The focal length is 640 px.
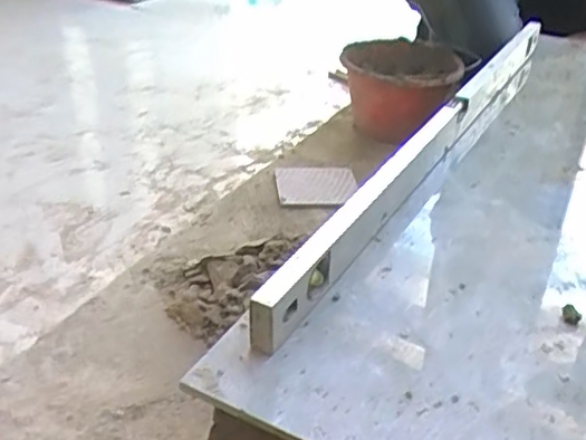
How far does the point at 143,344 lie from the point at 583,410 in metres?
0.536

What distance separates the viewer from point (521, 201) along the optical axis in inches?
28.61

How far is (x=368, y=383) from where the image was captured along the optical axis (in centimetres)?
48.5

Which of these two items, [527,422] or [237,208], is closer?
[527,422]

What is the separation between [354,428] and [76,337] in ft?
1.571

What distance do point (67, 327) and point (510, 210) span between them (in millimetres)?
560

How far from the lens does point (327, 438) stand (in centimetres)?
44.4

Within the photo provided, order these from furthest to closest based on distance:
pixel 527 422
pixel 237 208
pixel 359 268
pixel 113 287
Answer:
1. pixel 237 208
2. pixel 113 287
3. pixel 359 268
4. pixel 527 422

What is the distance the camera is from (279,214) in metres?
1.085

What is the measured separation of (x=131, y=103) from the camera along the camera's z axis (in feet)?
6.694

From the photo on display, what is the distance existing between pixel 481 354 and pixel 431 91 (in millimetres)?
767

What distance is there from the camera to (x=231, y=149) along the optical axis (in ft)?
5.366

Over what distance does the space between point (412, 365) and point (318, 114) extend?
1424mm

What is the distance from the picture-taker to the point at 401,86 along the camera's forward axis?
1204 millimetres

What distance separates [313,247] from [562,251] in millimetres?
269

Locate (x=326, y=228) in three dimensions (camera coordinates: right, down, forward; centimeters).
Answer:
(2.9, 0.7, 56.6)

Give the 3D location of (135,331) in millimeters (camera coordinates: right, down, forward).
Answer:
(-205, 145, 838)

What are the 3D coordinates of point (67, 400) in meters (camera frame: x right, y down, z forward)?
(-0.257, 0.205, 0.733)

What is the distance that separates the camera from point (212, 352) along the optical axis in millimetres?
511

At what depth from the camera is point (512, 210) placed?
708 mm

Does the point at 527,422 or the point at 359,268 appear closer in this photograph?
the point at 527,422

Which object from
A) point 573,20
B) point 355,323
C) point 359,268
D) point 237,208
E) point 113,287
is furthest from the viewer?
point 573,20

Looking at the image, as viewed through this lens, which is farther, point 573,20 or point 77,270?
point 573,20
